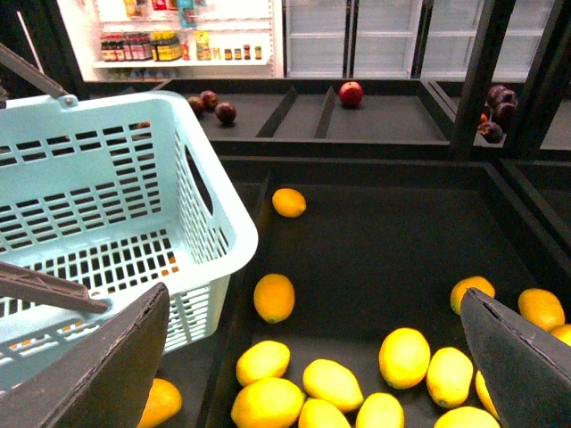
Prompt: Which direction, right or left, would you tug the basket at pixel x=119, y=201 to get it nearer the middle of the image?
Response: right

Prompt: Laying a cloth over one half of the frame, right or left, which half leaves the part of the basket at pixel x=119, y=201 covered?
Response: left

Prompt: Measured horizontally, which side edge of the photo is a longer distance from the small yellow oval fruit at pixel x=405, y=349: left or right?
Response: left

